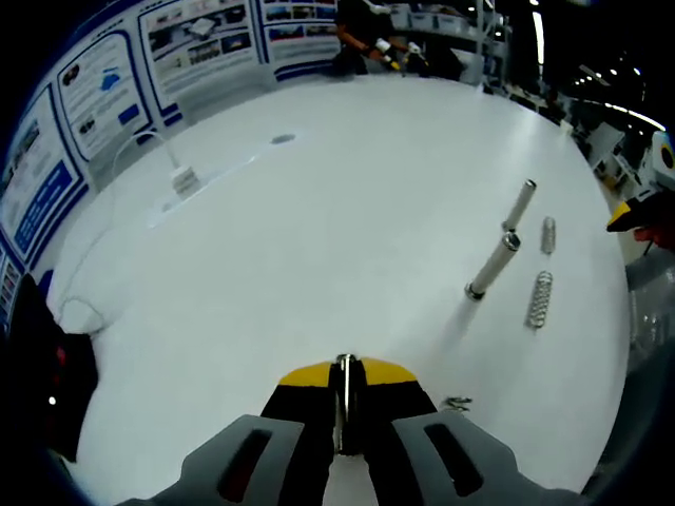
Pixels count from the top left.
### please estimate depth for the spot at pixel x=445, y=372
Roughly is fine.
around 0.11 meters

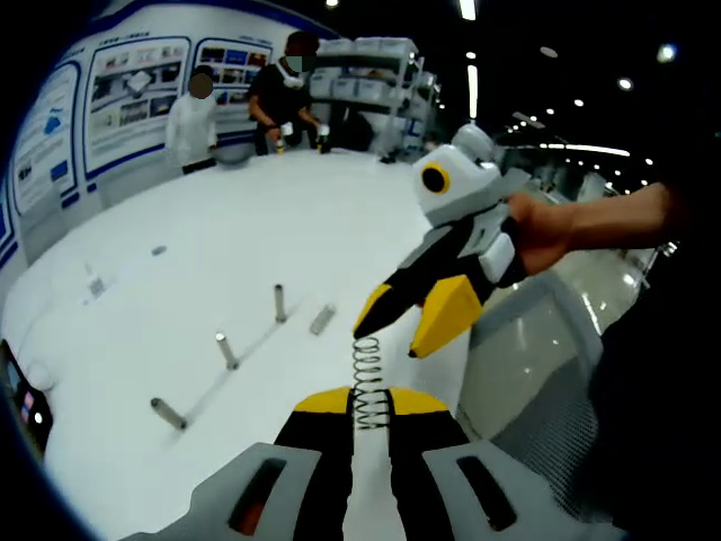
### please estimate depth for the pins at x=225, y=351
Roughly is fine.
around 0.21 meters

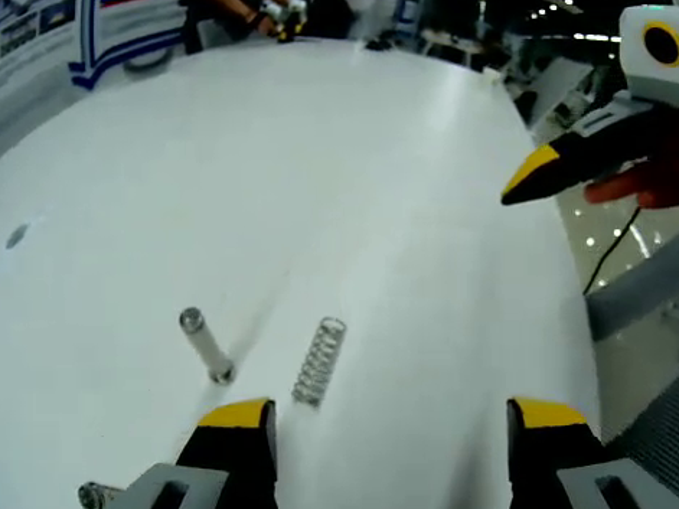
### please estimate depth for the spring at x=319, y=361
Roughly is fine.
around 0.16 meters

